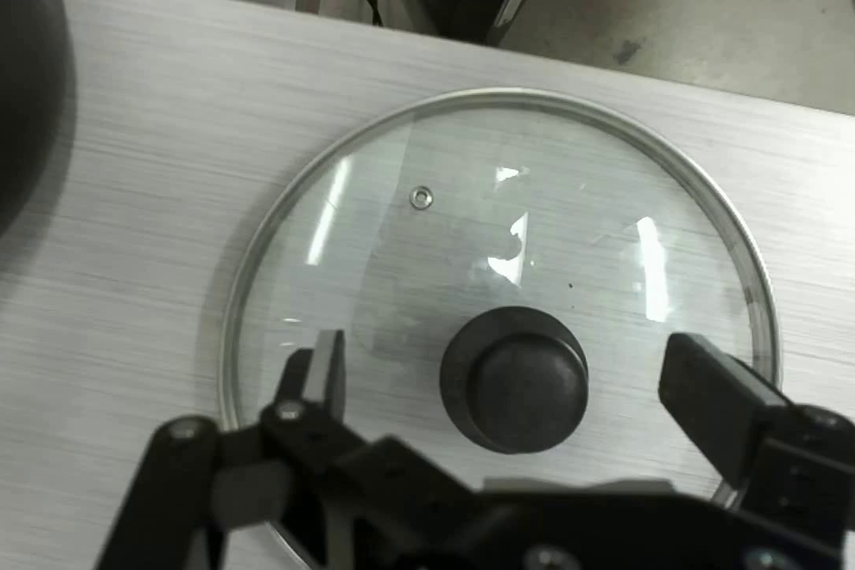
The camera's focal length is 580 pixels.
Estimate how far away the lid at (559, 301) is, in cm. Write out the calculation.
Actual size ~ 25.2 cm
Endpoints: (260, 227), (778, 355)
Size in pixels = sqrt((778 - 260)**2 + (355 - 227)**2) = 534 px
Distance = focal length * actual size / size in pixels = 580 * 25.2 / 534 = 27.4 cm
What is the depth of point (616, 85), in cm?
27.3
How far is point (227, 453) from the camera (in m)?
0.108
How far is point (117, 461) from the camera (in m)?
0.284
